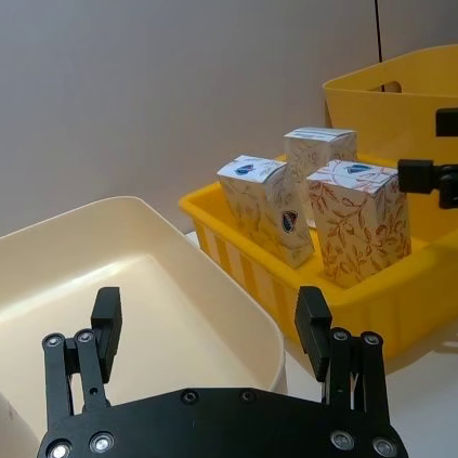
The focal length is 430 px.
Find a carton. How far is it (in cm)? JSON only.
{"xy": [358, 203], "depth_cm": 29.0}
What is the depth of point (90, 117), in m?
0.446
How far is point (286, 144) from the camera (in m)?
0.434
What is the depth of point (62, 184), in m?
0.456
